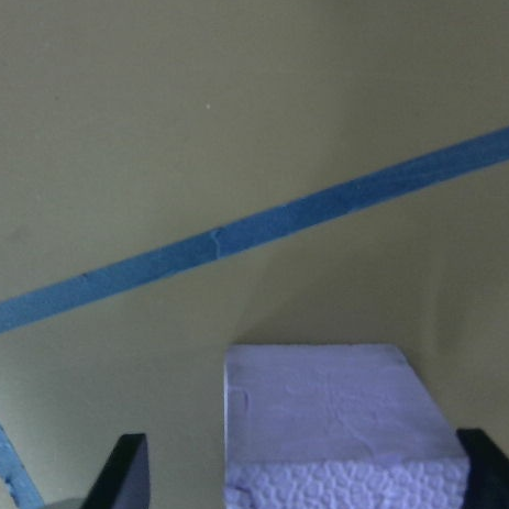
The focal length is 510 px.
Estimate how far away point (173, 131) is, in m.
0.153
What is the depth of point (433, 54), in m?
0.150
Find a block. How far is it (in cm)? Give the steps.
Position in the image: (338, 431)
Edge pixels: (224, 433), (455, 433)
Apparent span = 455 − 224 = 231 px
True span ≈ 5.7 cm
Depth = focal length × true span / apparent span = 510 × 5.7 / 231 = 12.6 cm
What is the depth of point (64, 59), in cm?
14.6
